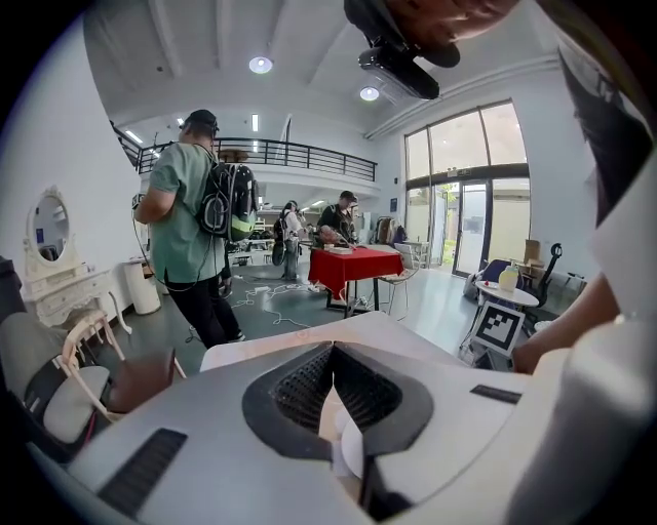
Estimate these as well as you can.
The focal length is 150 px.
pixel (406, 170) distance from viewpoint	4.22 metres.
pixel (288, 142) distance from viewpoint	3.89 metres.
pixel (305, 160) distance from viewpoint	4.12 metres.
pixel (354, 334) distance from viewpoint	0.47 metres.
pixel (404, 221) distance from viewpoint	4.59 metres.
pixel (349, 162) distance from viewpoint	4.58 metres.
